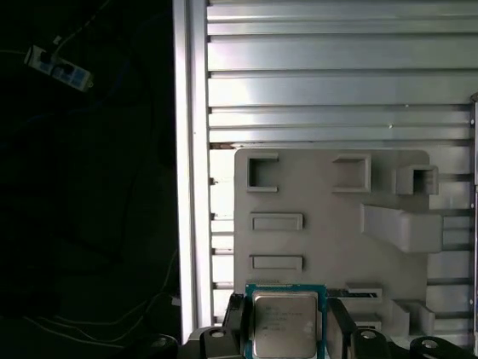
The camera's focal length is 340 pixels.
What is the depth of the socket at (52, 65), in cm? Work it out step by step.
Actual span ≈ 25.3 cm
Opposite edges: (27, 53), (92, 85)
Span in the image = √((92 − 27)² + (85 − 53)²) = 72 px
Distance from the camera = focal length × actual span / span in the image = 340 × 25.3 / 72 = 119.5 cm
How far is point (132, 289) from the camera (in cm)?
121.9
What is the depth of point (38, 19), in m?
1.179
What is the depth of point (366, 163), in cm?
33.6
